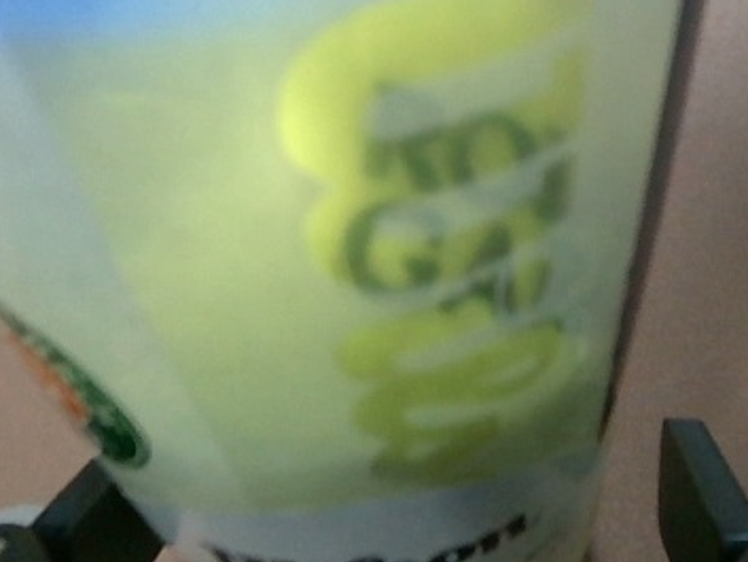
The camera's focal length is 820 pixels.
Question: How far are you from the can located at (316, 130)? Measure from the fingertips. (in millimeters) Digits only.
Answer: 113

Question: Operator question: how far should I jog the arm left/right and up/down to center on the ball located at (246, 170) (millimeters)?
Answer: left by 9, up by 69

